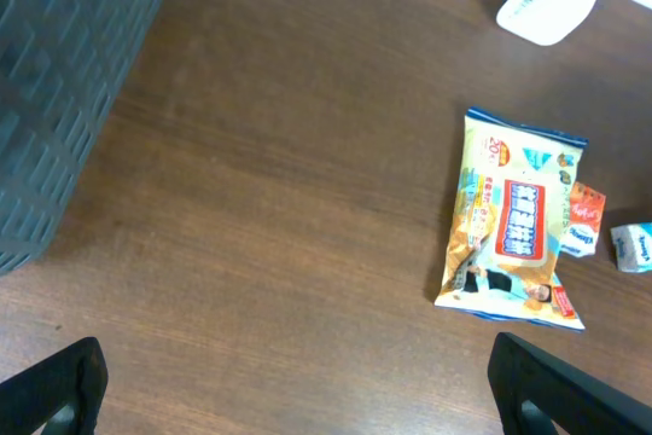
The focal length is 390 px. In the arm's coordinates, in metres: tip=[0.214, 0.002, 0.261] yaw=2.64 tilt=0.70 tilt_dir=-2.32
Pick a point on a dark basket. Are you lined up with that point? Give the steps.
Dark basket: pixel (22, 61)
Going straight down, the gripper lands at: (235, 318)
Error right in the picture ≈ -0.117 m
Error up in the picture ≈ 0.124 m
Picture right, in the arm's axes = (cos(yaw), sin(yaw)) = (cos(2.64), sin(2.64)) = (-0.877, 0.481)
Picture up, in the arm's axes = (-sin(yaw), cos(yaw)) = (-0.481, -0.877)
Move = error right × picture right + error up × picture up = -0.117 × (-0.877, 0.481) + 0.124 × (-0.481, -0.877) = (0.043, -0.165) m
Target = tip + move = (0.214, 0.002) + (0.043, -0.165) = (0.257, -0.163) m
Distance to move = √(0.043² + (-0.165)²) = 0.171 m
Lined up (within 0.02 m)? 0.171 ≥ 0.02, so no
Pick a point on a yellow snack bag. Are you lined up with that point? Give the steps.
Yellow snack bag: pixel (501, 284)
Going straight down, the gripper lands at: (235, 318)
Error right in the picture ≈ 0.253 m
Error up in the picture ≈ 0.034 m
Picture right, in the arm's axes = (cos(yaw), sin(yaw)) = (cos(2.64), sin(2.64)) = (-0.877, 0.481)
Picture up, in the arm's axes = (-sin(yaw), cos(yaw)) = (-0.481, -0.877)
Move = error right × picture right + error up × picture up = 0.253 × (-0.877, 0.481) + 0.034 × (-0.481, -0.877) = (-0.238, 0.092) m
Target = tip + move = (0.214, 0.002) + (-0.238, 0.092) = (-0.024, 0.094) m
Distance to move = √((-0.238)² + 0.092²) = 0.255 m
Lined up (within 0.02 m)? 0.255 ≥ 0.02, so no
